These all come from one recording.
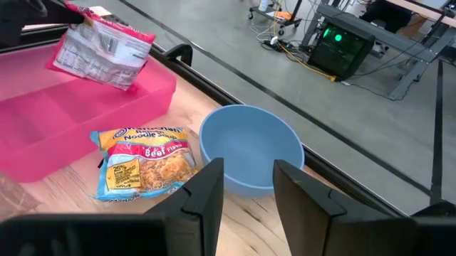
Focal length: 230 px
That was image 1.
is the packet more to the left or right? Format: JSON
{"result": "left"}
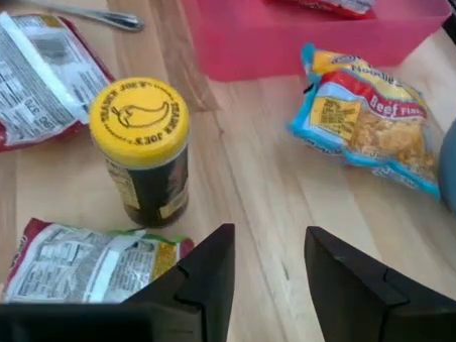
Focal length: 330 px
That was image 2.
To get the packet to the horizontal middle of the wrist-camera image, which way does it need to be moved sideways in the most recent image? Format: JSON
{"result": "left"}
